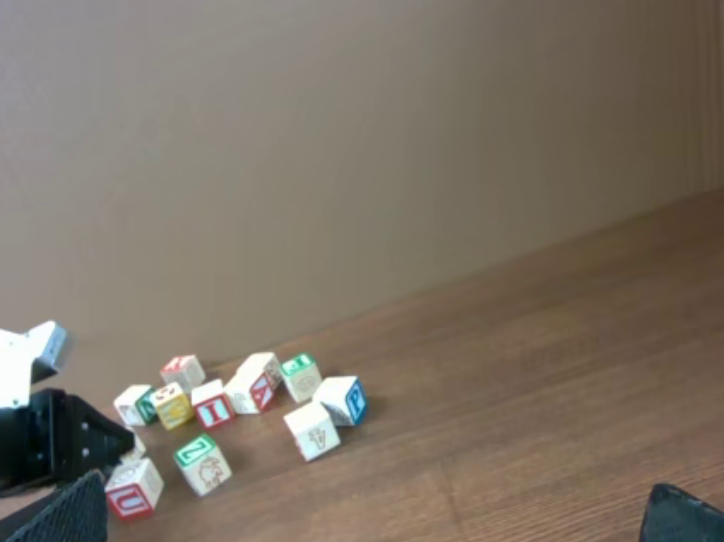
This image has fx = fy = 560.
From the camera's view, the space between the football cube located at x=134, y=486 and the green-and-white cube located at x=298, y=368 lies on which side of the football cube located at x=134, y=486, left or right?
right
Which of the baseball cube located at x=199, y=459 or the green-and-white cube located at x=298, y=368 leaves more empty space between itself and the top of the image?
the baseball cube
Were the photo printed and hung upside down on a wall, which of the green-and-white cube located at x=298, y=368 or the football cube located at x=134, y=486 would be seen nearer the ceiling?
the football cube
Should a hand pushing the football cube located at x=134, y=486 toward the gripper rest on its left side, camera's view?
yes
